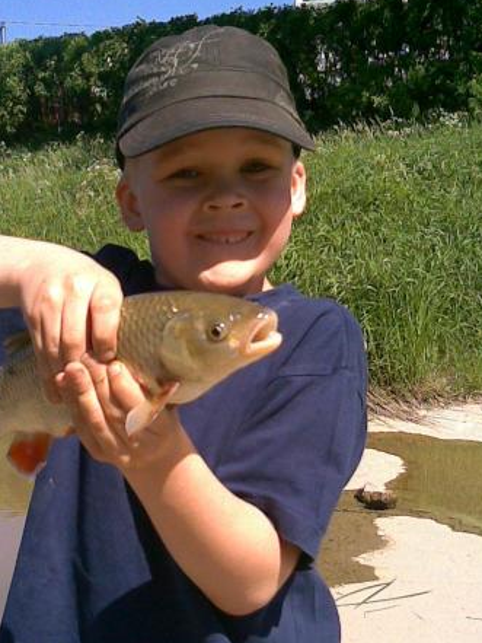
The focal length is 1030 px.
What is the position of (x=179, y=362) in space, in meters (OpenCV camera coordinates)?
(-0.08, 0.05, 1.31)

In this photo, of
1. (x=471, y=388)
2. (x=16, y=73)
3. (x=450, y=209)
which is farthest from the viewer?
(x=16, y=73)

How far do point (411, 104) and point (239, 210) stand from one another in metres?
13.5

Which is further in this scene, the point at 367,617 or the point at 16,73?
the point at 16,73

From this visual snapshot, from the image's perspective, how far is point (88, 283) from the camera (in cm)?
136

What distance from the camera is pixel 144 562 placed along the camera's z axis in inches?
61.6

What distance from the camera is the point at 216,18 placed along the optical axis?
747 inches

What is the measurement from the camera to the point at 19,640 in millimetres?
1645

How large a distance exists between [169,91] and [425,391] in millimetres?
5804

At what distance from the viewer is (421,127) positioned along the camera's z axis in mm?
12446

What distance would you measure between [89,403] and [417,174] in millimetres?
8583

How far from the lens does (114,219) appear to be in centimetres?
989

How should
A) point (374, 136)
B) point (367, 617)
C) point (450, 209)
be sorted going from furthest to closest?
point (374, 136), point (450, 209), point (367, 617)

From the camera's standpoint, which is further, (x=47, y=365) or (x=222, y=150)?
(x=222, y=150)

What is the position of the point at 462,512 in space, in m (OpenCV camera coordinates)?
(1.13, 0.97, 5.32)

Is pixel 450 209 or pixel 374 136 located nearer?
pixel 450 209

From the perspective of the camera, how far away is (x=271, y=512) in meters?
1.44

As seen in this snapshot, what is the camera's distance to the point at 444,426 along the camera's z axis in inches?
272

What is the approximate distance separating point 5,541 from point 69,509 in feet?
11.7

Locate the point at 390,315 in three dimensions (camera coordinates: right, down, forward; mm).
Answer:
(1077, -39, 7567)

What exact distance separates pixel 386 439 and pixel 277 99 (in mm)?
5181

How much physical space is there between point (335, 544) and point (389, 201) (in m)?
4.75

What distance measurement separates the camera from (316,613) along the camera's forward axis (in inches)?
64.1
